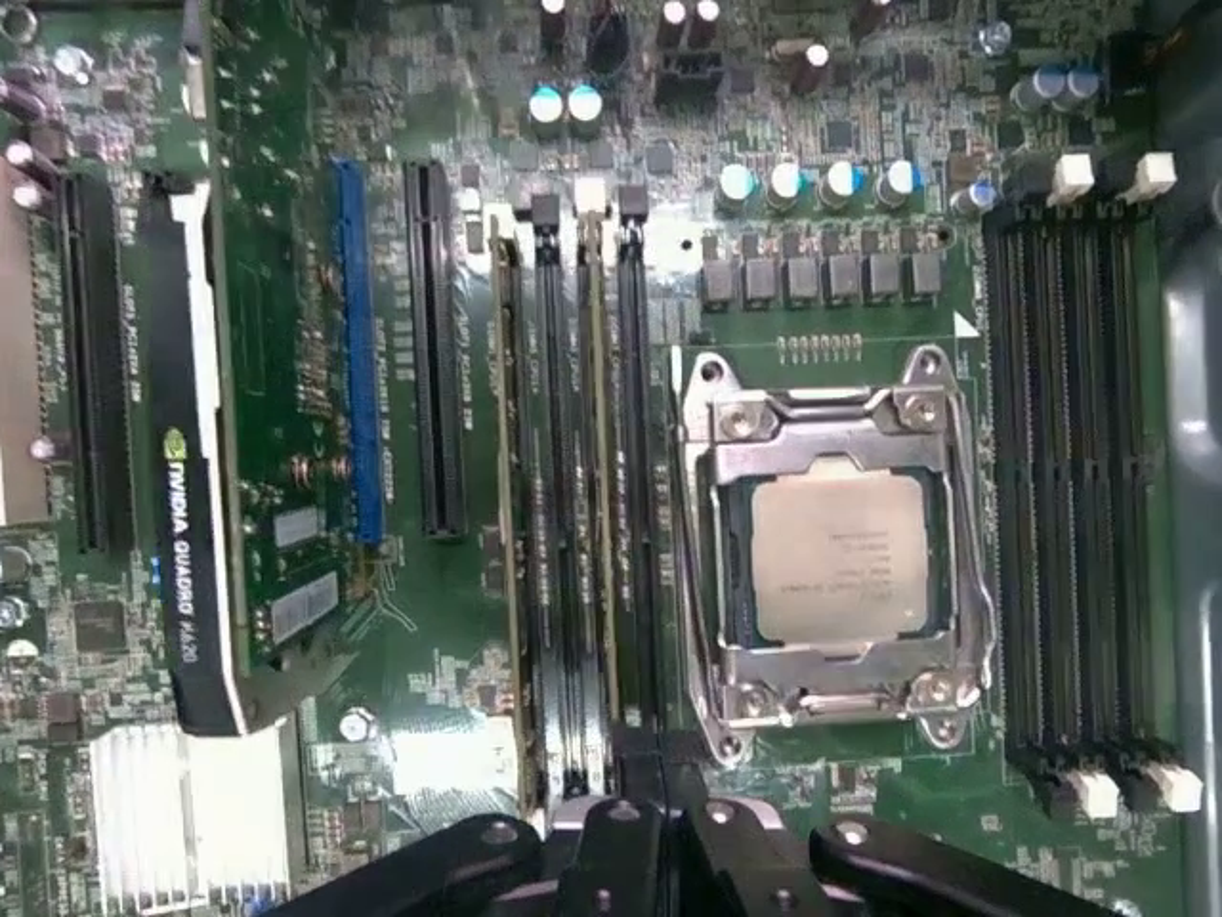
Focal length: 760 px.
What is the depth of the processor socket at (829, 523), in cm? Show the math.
True size: about 8.2 cm
Endpoints: (819, 391), (845, 720)
Size in the image = sqrt((845 - 819)^2 + (720 - 391)^2) = 330 px
Distance from the camera = focal length * true size / size in the image = 760 * 8.2 / 330 = 18.9 cm
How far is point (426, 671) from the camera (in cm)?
18.8
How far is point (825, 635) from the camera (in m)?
0.18
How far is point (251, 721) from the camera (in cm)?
12.4
